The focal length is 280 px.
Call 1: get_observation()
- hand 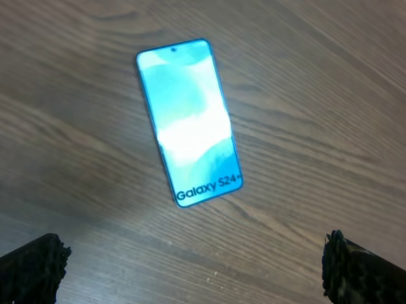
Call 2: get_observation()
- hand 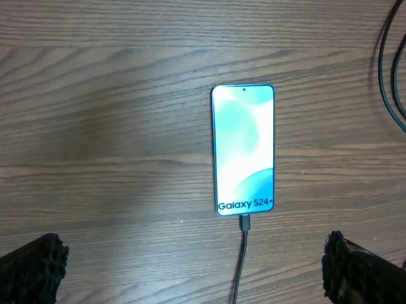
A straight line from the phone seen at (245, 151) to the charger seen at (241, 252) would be 0.137 m long.
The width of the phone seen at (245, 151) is 0.075 m.
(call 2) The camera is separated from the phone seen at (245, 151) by 0.331 m.
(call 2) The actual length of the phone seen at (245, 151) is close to 0.156 m.
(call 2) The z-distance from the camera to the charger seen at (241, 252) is 0.362 m.
